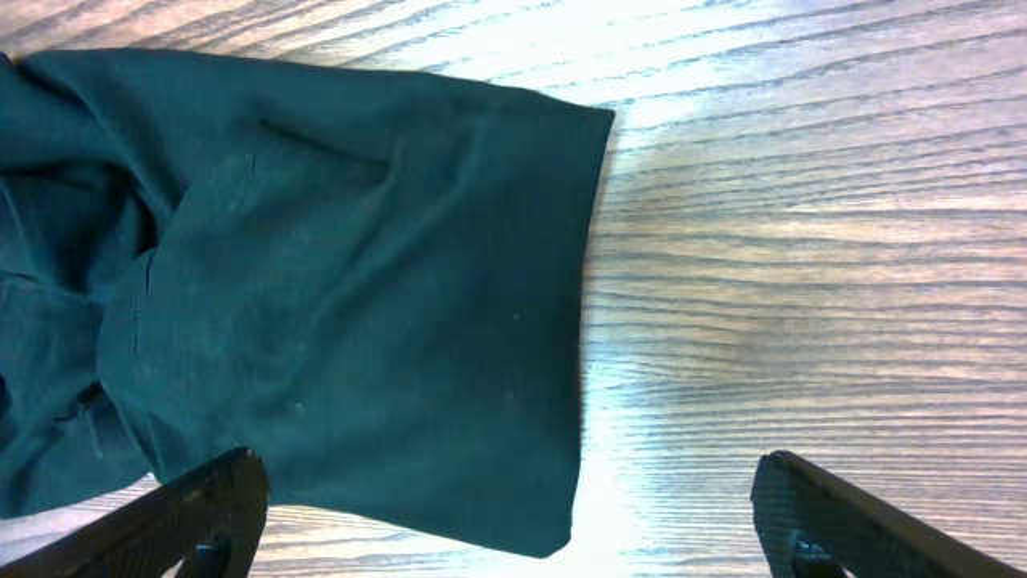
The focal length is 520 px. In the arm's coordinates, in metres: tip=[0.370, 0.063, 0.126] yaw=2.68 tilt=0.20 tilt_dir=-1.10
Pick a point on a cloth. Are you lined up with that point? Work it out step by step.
Cloth: at (294, 232)
Going straight down, the gripper lands at: (561, 276)
Error right in the picture ≈ -0.111 m
Error up in the picture ≈ 0.017 m
Picture right, in the arm's axes = (cos(yaw), sin(yaw)) = (cos(2.68), sin(2.68)) = (-0.895, 0.445)
Picture up, in the arm's axes = (-sin(yaw), cos(yaw)) = (-0.445, -0.895)
Move = error right · picture right + error up · picture up = -0.111 · (-0.895, 0.445) + 0.017 · (-0.445, -0.895) = (0.092, -0.065) m
Goal = tip + move = (0.370, 0.063) + (0.092, -0.065) = (0.462, -0.002) m
Distance to move = √(0.092² + (-0.065)²) = 0.113 m
Lined up (within 0.02 m)? 0.113 ≥ 0.02, so no
